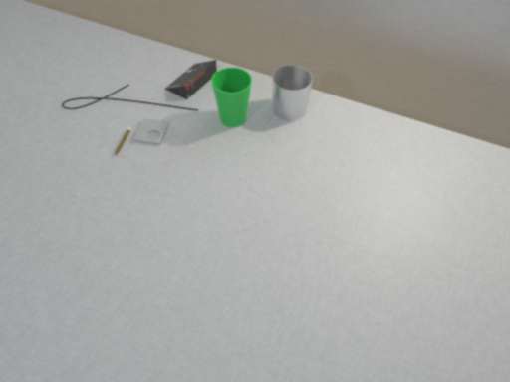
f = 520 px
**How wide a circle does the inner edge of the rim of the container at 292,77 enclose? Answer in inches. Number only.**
3.2

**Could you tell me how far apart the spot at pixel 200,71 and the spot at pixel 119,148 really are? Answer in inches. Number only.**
10.3

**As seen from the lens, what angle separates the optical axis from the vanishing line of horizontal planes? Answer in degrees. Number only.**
51

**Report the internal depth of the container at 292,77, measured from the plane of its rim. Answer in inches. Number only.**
3.3

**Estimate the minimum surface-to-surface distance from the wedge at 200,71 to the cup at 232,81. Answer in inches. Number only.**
3.3

